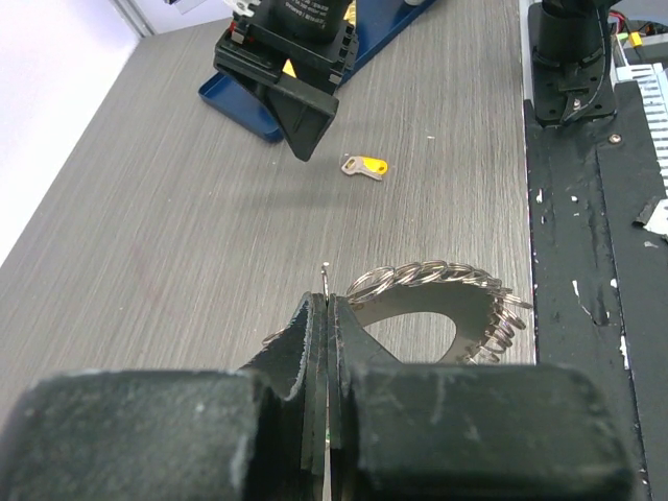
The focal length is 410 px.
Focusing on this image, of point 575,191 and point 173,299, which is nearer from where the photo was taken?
point 575,191

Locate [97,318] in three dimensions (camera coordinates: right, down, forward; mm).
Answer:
(-278, 77, 476)

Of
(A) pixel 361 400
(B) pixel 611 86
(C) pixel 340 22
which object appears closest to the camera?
(A) pixel 361 400

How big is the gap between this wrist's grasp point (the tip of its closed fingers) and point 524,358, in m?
0.231

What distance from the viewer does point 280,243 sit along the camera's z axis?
446mm

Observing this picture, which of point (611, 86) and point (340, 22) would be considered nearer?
point (340, 22)

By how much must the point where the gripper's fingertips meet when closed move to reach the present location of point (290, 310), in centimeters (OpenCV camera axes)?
(-4.0, 3.8, 25.1)

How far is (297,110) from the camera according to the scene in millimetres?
332

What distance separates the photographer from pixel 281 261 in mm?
434

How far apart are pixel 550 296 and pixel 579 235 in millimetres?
64

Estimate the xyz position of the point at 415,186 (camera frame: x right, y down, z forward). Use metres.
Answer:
(0.084, -0.069, 0.428)

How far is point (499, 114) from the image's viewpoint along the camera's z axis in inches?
17.40

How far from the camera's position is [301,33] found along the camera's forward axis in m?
0.300

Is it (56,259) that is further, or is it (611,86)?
(56,259)

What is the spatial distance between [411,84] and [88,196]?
19.26 inches

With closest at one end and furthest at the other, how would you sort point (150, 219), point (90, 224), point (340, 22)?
point (340, 22)
point (150, 219)
point (90, 224)

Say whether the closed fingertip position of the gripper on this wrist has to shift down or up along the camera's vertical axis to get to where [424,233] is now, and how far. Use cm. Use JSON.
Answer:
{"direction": "up", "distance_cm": 3.7}

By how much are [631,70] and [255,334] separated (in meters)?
0.468

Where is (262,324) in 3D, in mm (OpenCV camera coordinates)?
(-71, 70, 403)

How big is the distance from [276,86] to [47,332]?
418 mm

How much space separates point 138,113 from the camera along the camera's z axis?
0.680 metres

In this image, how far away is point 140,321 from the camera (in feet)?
1.486

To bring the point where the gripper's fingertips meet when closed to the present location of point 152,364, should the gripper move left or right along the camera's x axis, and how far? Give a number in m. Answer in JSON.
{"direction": "left", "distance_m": 0.184}

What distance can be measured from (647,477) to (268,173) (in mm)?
445

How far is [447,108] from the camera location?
0.470 metres

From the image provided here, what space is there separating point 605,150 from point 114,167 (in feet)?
2.097

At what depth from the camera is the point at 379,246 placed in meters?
0.405
